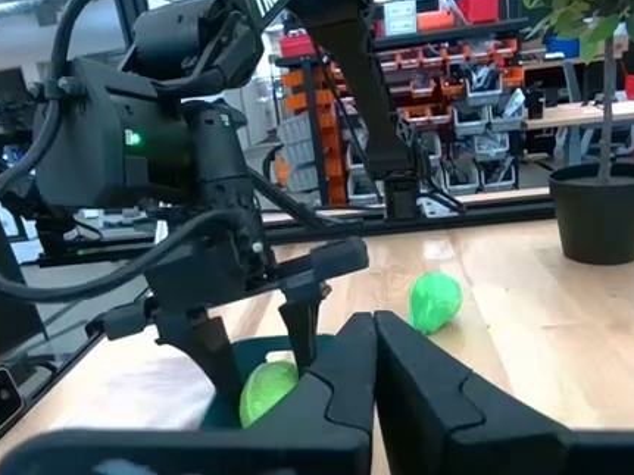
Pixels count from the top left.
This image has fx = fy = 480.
depth order the point at <11, 338> vs the point at <168, 136> - farther: the point at <11, 338>
nearest pick (the point at <243, 46>, the point at <47, 121>): the point at <47, 121>
distance camera to the point at <400, 259>: 63.3 cm
